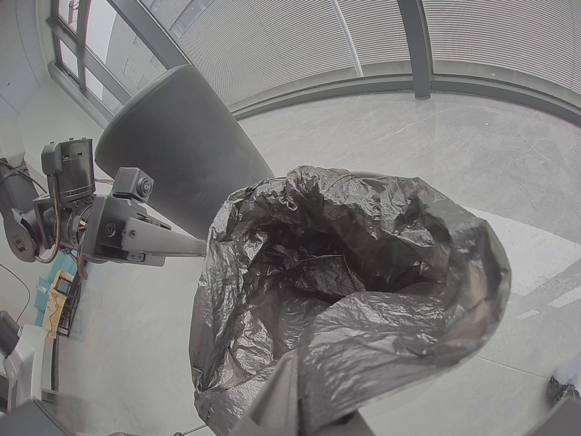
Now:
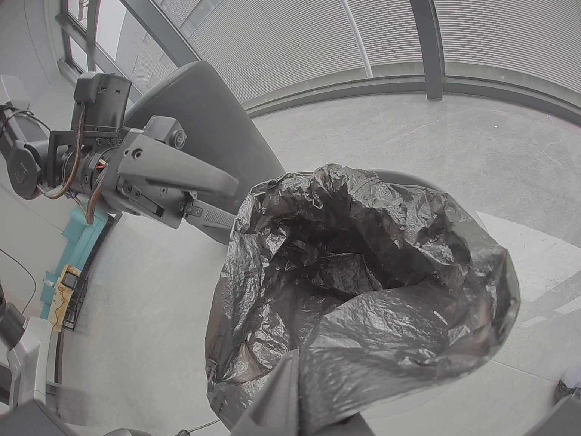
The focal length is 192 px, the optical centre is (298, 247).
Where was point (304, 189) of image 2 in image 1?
[278, 193]
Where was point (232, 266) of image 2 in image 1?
[209, 275]
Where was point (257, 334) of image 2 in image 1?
[240, 341]
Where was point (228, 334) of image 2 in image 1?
[210, 342]
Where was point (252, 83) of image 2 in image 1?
[242, 84]
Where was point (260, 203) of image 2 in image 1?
[237, 210]
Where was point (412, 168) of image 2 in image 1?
[399, 167]
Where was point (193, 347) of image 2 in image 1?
[185, 351]
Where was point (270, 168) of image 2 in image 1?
[257, 170]
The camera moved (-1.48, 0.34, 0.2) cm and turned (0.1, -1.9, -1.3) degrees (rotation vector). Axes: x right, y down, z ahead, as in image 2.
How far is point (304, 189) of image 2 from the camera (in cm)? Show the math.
In image 1: (278, 193)
Lens distortion: small
Without the rotation = (278, 193) rotated by (-0.1, 1.9, 1.3) degrees = (286, 193)
Parallax in x = 286 − 304 = -18 px
Pixels from centre = 286 − 298 = -12 px
Depth = (focal length × move right − pixels from centre × move ahead) ÷ parallax = (192 × (-1.48) − (-12) × 0.2) ÷ (-18) = (-284.16 − (-2.4)) ÷ (-18) = -281.76 ÷ (-18) = 15.7 cm
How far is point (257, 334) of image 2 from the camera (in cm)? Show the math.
In image 1: (240, 341)
Lens distortion: too large to triangulate
Depth by eye ≈ 14.5 cm
